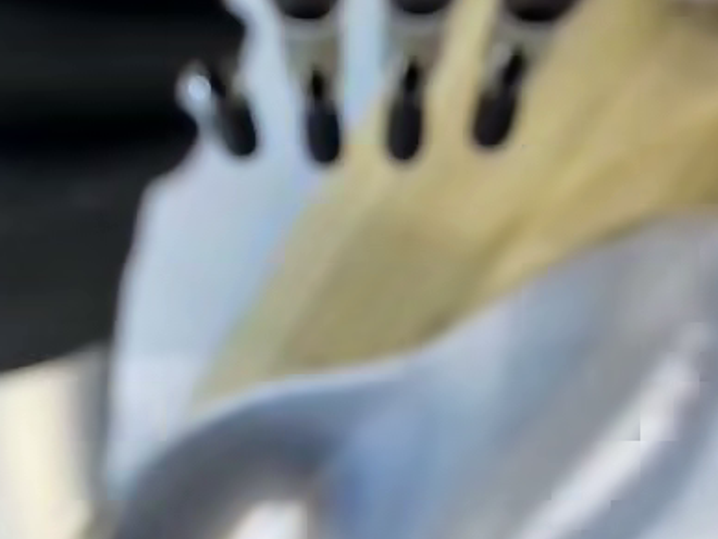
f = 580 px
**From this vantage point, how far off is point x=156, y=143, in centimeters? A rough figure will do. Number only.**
7

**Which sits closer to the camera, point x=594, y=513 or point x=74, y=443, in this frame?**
point x=74, y=443

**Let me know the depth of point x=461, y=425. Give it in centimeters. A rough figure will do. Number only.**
20

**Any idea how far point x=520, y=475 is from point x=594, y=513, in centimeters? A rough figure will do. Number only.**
3

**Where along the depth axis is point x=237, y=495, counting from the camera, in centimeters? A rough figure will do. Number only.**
22

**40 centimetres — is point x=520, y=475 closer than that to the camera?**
yes

